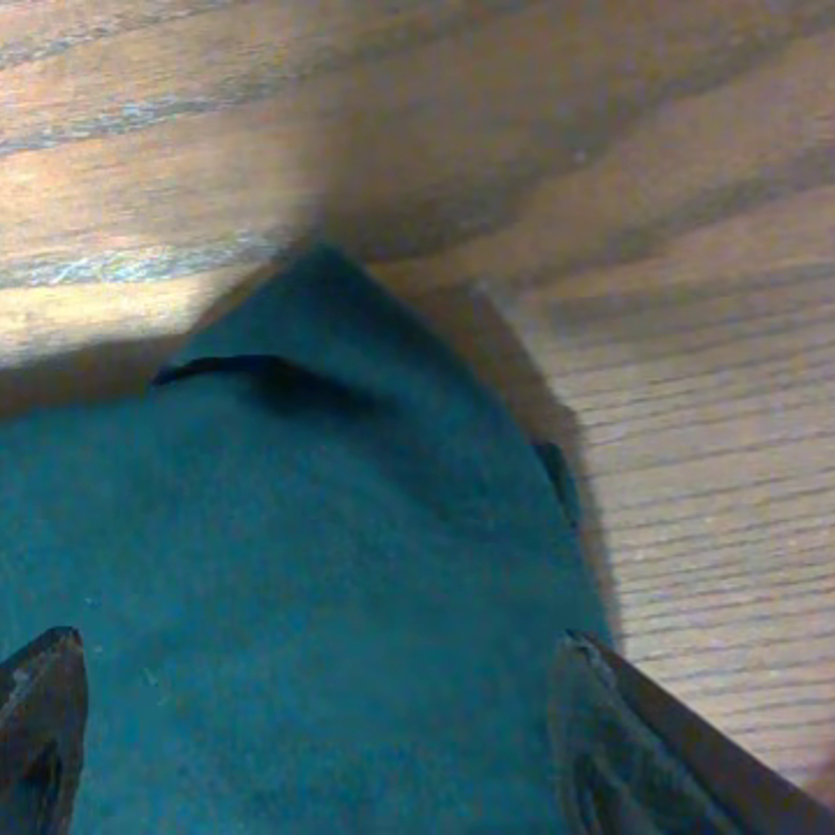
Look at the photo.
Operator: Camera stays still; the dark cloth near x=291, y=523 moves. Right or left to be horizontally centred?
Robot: right
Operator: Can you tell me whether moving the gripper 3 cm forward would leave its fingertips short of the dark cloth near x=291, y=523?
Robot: yes
